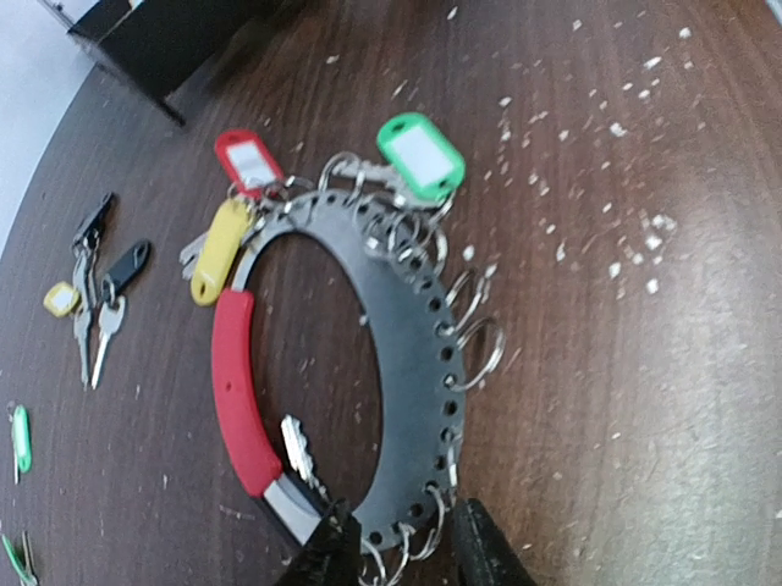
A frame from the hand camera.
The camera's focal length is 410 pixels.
Left or right: where is the yellow tag @ (64,298) relative to the jaws?
1: right
2: left
Answer:
2: left
What is the depth gap between the gripper fingertips and the yellow tag @ (64,298), along the approach direction only?
1: 65 millimeters
2: 127 millimeters
Answer:
2: 127 millimeters
How far forward until the jaws are level with the yellow-tagged key @ (235,216)?
1: 100 millimeters
2: 222 millimeters
3: 149 millimeters
Answer:
1: 100 millimeters
tcp to the silver key @ (110,320) along the approach axis, how far
1: 491 millimeters
2: 103 millimeters
3: 225 millimeters
4: 1073 millimeters
Answer:
2: 103 millimeters
In the wrist camera image, what side-to-side and up-down translation aligns the tool tip with the yellow-tagged key @ (235,216)?
1: right 74 millimeters / up 52 millimeters
2: left 74 millimeters / up 52 millimeters
3: right 74 millimeters / down 52 millimeters
4: left 74 millimeters / down 52 millimeters
Answer:
2: left 74 millimeters / up 52 millimeters
Determine the left-right offset of the red tag @ (246,158) from the fingertips.
1: right 75 millimeters
2: left 75 millimeters
Answer:
2: left 75 millimeters
